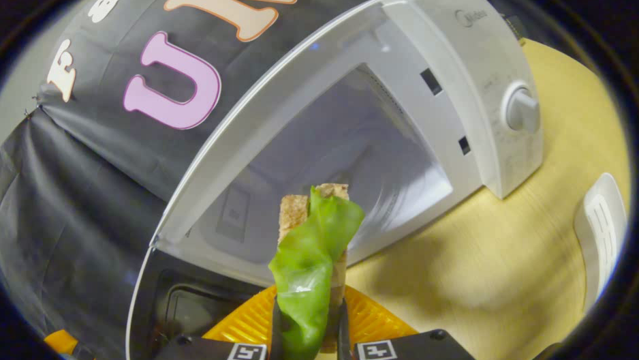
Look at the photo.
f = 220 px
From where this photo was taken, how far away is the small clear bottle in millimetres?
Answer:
no small clear bottle in view
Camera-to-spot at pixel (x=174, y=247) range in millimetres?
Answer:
195
